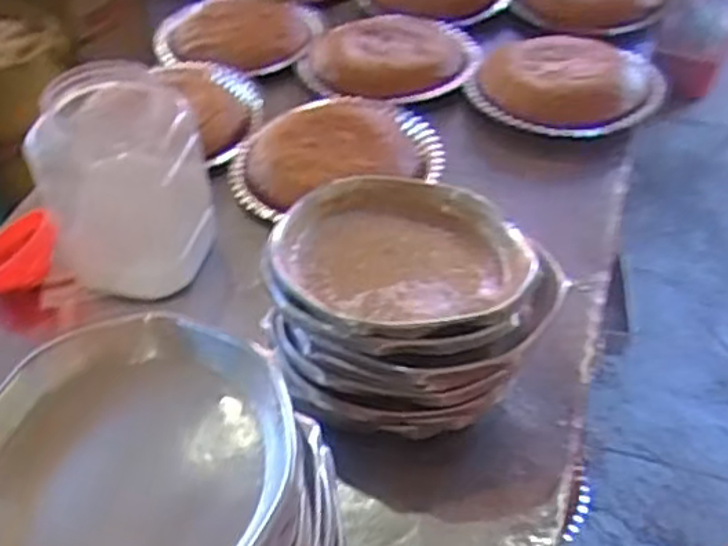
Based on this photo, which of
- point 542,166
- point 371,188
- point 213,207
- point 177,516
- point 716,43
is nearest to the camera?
point 177,516

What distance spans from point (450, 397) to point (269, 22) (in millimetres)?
709

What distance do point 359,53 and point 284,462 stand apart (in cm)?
70.3

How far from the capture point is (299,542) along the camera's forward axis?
1.372ft

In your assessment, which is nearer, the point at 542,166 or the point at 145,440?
the point at 145,440

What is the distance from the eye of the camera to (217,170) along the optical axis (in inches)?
34.76

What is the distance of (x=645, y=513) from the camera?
151.3cm

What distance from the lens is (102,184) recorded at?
2.185 feet

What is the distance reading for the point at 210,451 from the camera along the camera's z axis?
1.481 feet

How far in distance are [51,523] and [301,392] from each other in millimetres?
210

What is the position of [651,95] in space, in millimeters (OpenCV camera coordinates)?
(321, -197, 928)

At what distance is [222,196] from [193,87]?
0.691ft

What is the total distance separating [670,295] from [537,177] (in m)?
1.16

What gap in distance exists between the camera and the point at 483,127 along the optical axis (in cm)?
90.2

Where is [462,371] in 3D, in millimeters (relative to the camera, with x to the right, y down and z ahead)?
(69, 69, 561)

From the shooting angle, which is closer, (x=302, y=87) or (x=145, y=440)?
(x=145, y=440)

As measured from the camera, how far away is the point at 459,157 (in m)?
0.88

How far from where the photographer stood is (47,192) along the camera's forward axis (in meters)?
0.69

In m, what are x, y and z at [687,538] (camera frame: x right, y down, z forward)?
(0.595, 0.490, 1.488)

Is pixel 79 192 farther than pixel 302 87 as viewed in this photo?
No

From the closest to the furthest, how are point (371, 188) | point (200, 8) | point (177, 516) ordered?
point (177, 516), point (371, 188), point (200, 8)

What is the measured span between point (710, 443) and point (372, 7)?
1088 mm

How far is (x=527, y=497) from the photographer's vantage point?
60.2 cm
